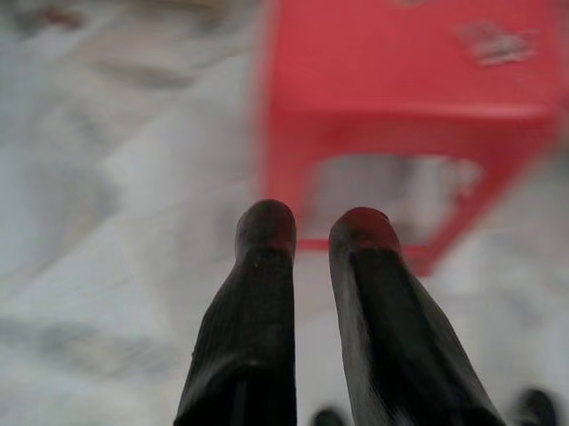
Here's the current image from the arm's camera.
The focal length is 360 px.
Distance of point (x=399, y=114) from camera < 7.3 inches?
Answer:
No.
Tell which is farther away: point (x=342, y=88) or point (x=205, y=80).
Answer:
point (x=205, y=80)
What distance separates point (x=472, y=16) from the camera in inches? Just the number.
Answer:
12.0
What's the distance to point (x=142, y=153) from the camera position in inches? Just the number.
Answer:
30.5
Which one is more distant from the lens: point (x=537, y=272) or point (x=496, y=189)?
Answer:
point (x=537, y=272)
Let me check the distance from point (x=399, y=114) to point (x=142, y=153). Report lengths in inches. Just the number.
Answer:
25.4
